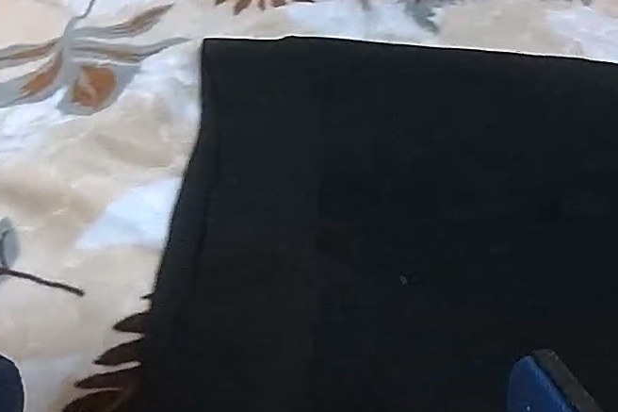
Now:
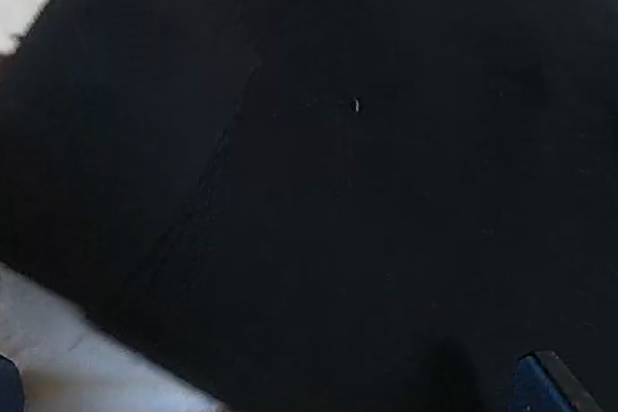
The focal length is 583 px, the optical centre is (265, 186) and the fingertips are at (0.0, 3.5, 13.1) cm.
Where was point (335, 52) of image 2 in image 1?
[381, 238]
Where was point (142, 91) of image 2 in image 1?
[249, 319]
